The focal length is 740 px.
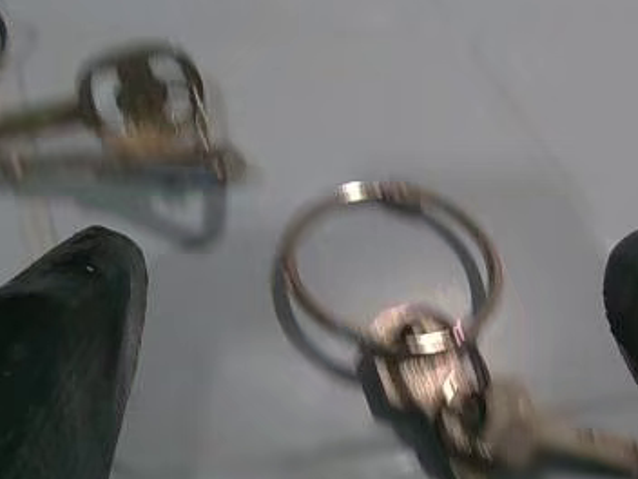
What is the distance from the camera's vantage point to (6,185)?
0.455ft

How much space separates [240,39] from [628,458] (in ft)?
0.392

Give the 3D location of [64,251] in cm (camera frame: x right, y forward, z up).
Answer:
(-3.1, 9.0, -0.1)

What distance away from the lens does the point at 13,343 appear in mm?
69

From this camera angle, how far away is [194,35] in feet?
0.559

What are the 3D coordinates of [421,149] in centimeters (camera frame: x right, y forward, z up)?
(2.2, 15.9, 2.0)

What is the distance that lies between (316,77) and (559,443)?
94 mm

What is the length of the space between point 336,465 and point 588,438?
0.043 meters

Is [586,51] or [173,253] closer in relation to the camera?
[173,253]

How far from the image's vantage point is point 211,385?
0.122 m

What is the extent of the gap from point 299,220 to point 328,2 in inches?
2.84

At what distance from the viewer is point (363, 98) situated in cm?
16.6

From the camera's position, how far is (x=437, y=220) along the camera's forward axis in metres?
0.148

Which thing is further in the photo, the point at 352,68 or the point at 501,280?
the point at 352,68

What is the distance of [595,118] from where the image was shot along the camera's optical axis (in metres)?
0.175

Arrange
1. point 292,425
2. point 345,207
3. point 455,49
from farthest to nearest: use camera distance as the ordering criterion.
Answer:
point 455,49
point 345,207
point 292,425

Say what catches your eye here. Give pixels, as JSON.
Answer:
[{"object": "large ring", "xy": [388, 262]}]

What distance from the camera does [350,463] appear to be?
11.7 centimetres
